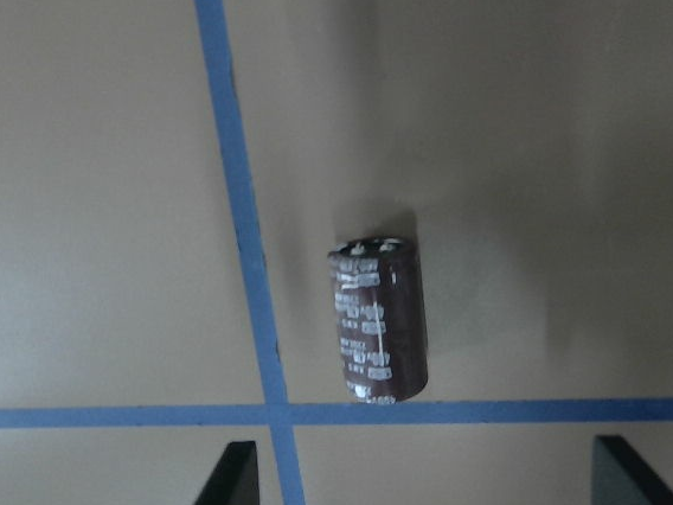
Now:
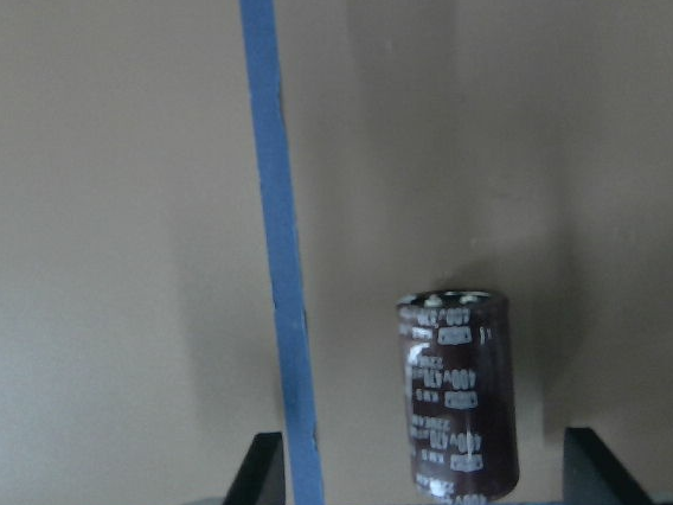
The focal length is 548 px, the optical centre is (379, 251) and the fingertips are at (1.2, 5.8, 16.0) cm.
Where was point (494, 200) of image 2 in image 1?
[412, 163]
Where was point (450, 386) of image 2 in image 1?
[365, 317]
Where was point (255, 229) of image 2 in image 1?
[219, 187]
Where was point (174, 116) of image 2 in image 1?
[146, 92]
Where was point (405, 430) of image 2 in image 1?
[337, 349]
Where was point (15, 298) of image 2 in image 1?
[34, 242]
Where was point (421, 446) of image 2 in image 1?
[348, 360]
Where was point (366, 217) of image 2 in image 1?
[309, 177]
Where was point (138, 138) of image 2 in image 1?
[117, 110]
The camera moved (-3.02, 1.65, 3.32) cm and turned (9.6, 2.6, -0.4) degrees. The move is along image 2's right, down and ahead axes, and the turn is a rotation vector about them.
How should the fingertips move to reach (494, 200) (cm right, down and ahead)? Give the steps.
Match in image 1: (412, 163)
Lens distortion: small
With the camera's turn undone = (412, 163) rotated by (-9.6, -2.6, 0.4) degrees = (387, 256)
Parallax in x = 387 - 494 = -107 px
Pixels from centre = 387 - 379 = 8 px
Depth = (focal length * move right - pixels from centre * move ahead) / parallax = (548 * (-3.02) - 8 * 3.32) / (-107) = (-1654.96 - 26.56) / (-107) = -1681.52 / (-107) = 15.7 cm
Right of the camera = (x - centre x) * depth / focal length = (494 - 379) * 15.7 / 548 = 3.3 cm
Down from the camera = (y - centre y) * depth / focal length = (200 - 251) * 15.7 / 548 = -1.5 cm
Offset = (right, down, depth) - fingertips = (3.3, -1.5, 15.7) - (1.2, 5.8, 16.0) = (2.1, -7.3, -0.3) cm
Between the fingers? no
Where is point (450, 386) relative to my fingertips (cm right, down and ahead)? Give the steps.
Match in image 1: (365, 317)
Lens distortion: small
With the camera's turn undone = (365, 317) rotated by (-9.6, -2.6, 0.4) degrees = (338, 413)
Parallax in x = 338 - 450 = -112 px
Pixels from centre = 338 - 379 = -41 px
Depth = (focal length * move right - pixels from centre * move ahead) / parallax = (548 * (-3.02) - (-41) * 3.32) / (-112) = (-1654.96 - (-136.12)) / (-112) = -1518.84 / (-112) = 13.6 cm
Right of the camera = (x - centre x) * depth / focal length = (450 - 379) * 13.6 / 548 = 1.8 cm
Down from the camera = (y - centre y) * depth / focal length = (386 - 251) * 13.6 / 548 = 3.4 cm
Offset = (right, down, depth) - fingertips = (1.8, 3.4, 13.6) - (1.2, 5.8, 16.0) = (0.6, -2.4, -2.4) cm
Between the fingers? no
